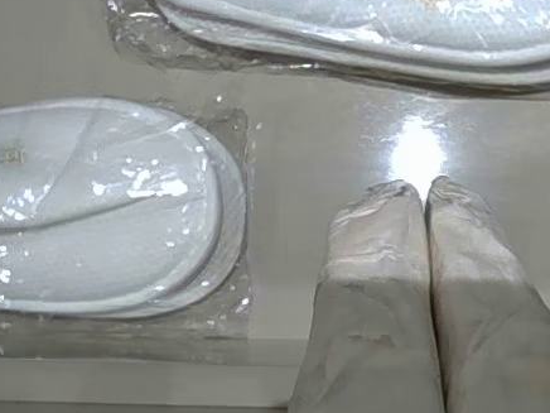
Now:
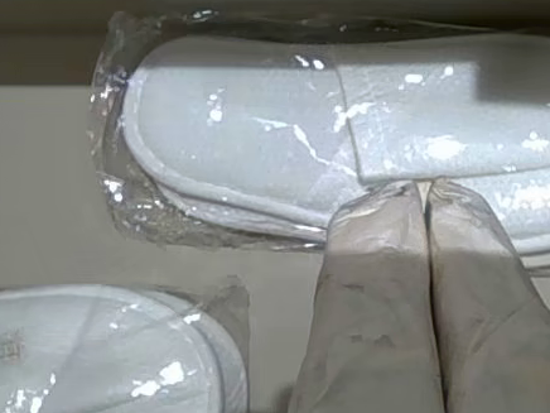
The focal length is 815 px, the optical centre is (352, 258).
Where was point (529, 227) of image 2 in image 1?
[523, 37]
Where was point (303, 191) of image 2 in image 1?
[301, 2]
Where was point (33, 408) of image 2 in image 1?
[34, 208]
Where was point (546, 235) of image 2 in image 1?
[540, 45]
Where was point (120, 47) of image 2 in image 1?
out of view
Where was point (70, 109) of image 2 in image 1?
out of view
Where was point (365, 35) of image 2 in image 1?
out of view
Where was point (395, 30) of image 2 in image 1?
out of view
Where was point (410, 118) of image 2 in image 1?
out of view
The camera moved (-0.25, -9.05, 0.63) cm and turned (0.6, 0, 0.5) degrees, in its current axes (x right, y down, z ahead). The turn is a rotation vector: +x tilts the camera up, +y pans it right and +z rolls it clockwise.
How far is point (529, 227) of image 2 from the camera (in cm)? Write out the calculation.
In image 1: (523, 37)
Lens distortion: small
Without the rotation = (523, 37) rotated by (-0.6, 0, -0.5) degrees = (521, 45)
Parallax in y = 45 − 227 = -182 px
Pixels from centre = 45 − 258 = -213 px
Depth = (focal length × move down − pixels from centre × move ahead) ÷ parallax = (815 × (-9.05) − (-213) × 0.63) ÷ (-182) = (-7375.75 − (-134.19)) ÷ (-182) = -7241.56 ÷ (-182) = 39.8 cm
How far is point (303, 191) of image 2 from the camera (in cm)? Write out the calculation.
In image 1: (301, 2)
Lens distortion: small
Without the rotation = (301, 2) rotated by (-0.6, 0, -0.5) degrees = (299, 12)
Parallax in y = 12 − 191 = -179 px
Pixels from centre = 12 − 258 = -246 px
Depth = (focal length × move down − pixels from centre × move ahead) ÷ parallax = (815 × (-9.05) − (-246) × 0.63) ÷ (-179) = (-7375.75 − (-154.98)) ÷ (-179) = -7220.77 ÷ (-179) = 40.3 cm
